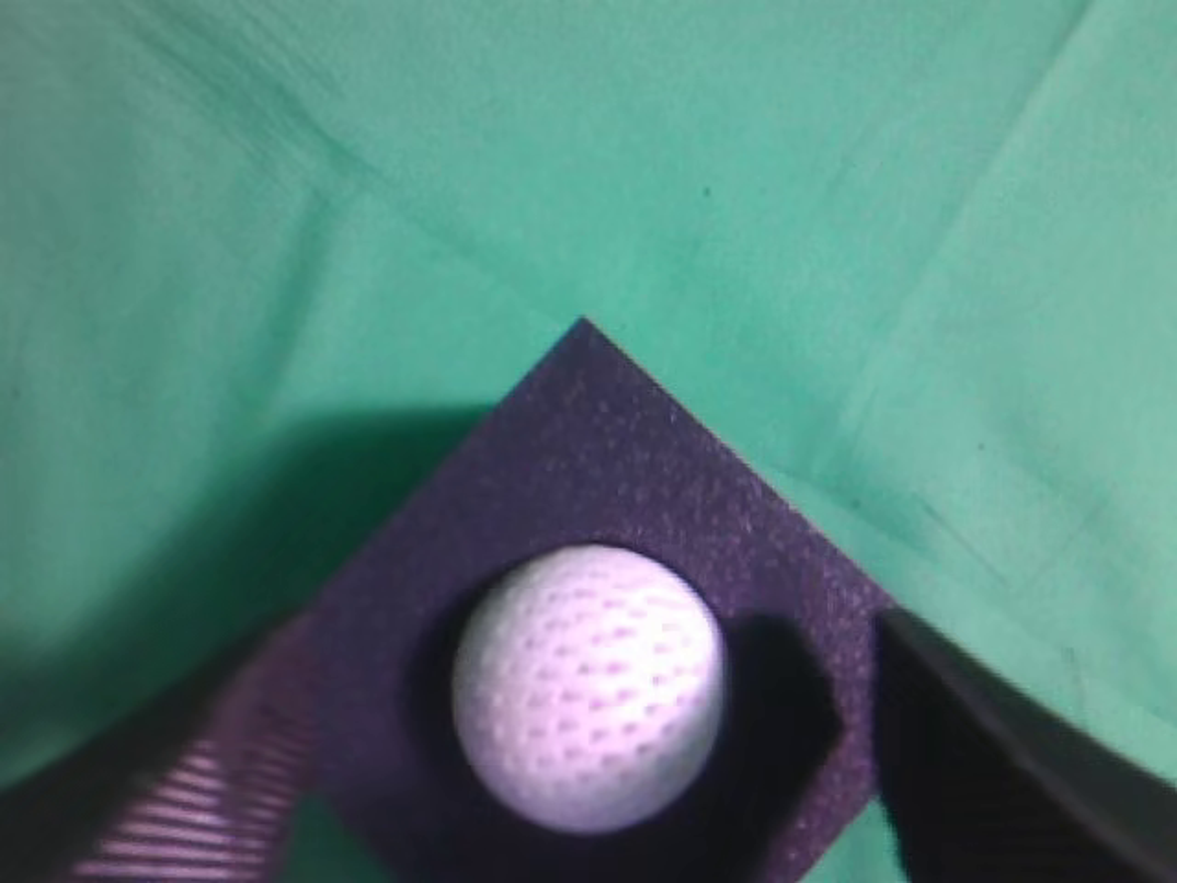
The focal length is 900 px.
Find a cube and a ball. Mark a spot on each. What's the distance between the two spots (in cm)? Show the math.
Cube: at (607, 462), depth ≈ 14.2 cm
Ball: at (585, 687), depth ≈ 12.4 cm
Difference in the image plane ≈ 3.0 cm
Depth difference = 14.2 − 12.4 = 1.8 cm
Distance = √(difference in the image plane² + depth difference²) = √(3.0² + 1.8²) = 3.5 cm
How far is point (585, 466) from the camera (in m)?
0.142
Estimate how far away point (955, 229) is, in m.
0.236
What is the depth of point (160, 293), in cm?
24.0
